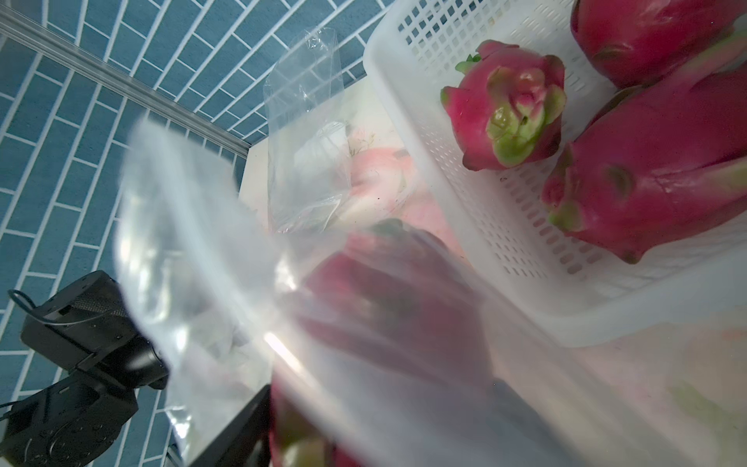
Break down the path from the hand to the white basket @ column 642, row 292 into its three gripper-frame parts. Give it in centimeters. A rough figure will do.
right: 13 cm, then up: 1 cm, then forward: 4 cm

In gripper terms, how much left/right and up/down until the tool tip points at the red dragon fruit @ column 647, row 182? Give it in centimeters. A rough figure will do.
right: 15 cm, then up: 5 cm

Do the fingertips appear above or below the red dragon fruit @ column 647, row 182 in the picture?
below

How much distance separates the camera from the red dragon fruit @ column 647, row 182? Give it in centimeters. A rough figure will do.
14 cm

